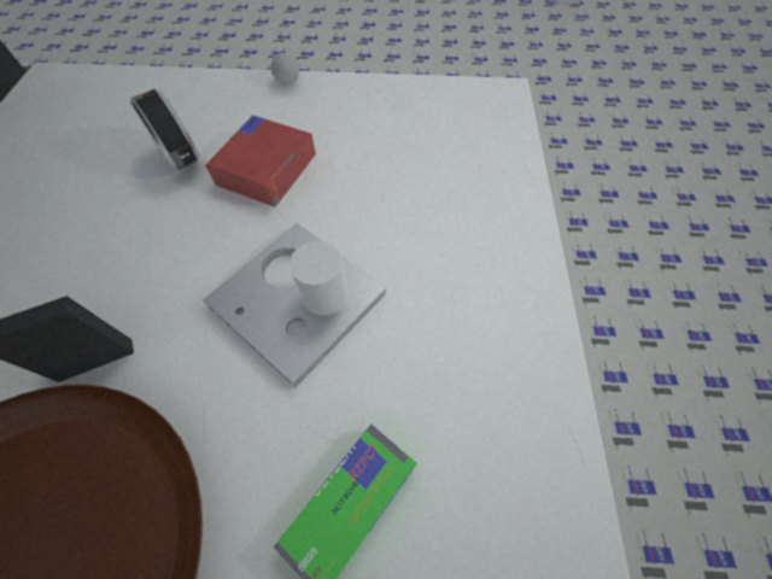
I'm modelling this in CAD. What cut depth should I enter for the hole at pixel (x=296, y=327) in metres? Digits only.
0.005
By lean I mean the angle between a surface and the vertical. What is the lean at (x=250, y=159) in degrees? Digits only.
90
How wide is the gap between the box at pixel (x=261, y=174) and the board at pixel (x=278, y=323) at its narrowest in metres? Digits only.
0.044
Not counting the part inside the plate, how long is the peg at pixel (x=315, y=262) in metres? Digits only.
0.059
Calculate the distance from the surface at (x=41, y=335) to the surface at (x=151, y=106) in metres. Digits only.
0.261
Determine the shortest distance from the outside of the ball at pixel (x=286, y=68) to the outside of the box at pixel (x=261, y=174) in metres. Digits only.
0.099
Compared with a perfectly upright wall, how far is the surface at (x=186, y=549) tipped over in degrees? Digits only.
65
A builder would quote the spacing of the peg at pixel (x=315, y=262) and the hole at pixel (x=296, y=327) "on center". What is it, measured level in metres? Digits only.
0.042
